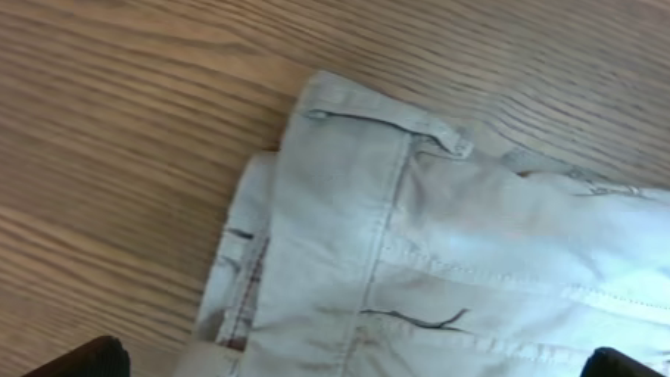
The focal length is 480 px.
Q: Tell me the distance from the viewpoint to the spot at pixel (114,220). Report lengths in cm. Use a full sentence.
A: Along the camera's viewing axis, the spot at pixel (114,220) is 25.4 centimetres out.
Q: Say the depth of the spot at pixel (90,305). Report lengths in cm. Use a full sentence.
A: Along the camera's viewing axis, the spot at pixel (90,305) is 25.5 centimetres out.
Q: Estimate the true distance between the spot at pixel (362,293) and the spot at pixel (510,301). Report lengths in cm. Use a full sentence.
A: From the spot at pixel (362,293) to the spot at pixel (510,301) it is 7.1 centimetres.
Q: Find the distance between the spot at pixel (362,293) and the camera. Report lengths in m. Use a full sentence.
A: The spot at pixel (362,293) is at a depth of 0.228 metres.
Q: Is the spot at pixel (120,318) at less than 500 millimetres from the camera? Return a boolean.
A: True
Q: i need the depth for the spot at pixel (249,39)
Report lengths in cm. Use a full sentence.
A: The z-distance from the camera to the spot at pixel (249,39) is 24.8 centimetres.
